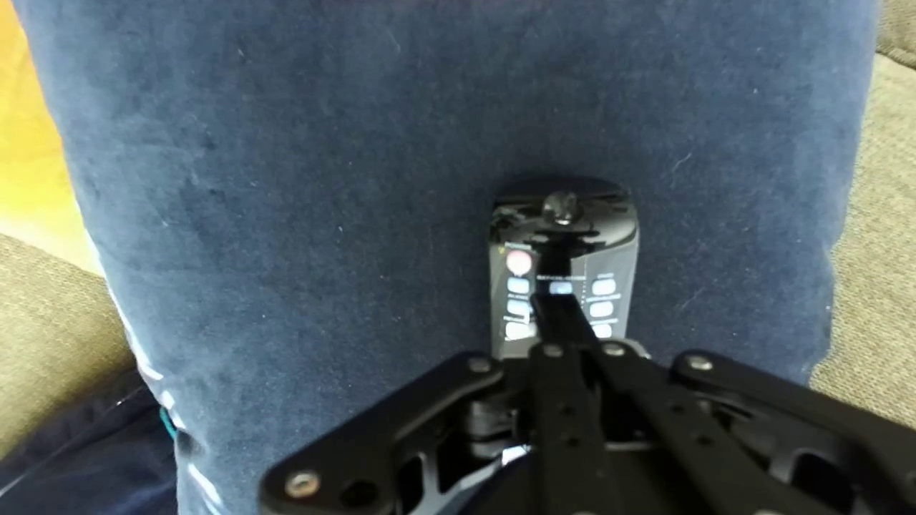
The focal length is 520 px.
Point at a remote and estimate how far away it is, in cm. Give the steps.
Location: (564, 224)
Opposite edges: (491, 269), (635, 265)
Span in the image = sqrt((635 - 491)^2 + (269 - 265)^2) = 144 px
Real span: about 4.9 cm
Depth = focal length * real span / span in the image = 520 * 4.9 / 144 = 17.7 cm
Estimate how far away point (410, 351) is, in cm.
21.4
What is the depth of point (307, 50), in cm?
17.9
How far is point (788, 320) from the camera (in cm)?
25.2
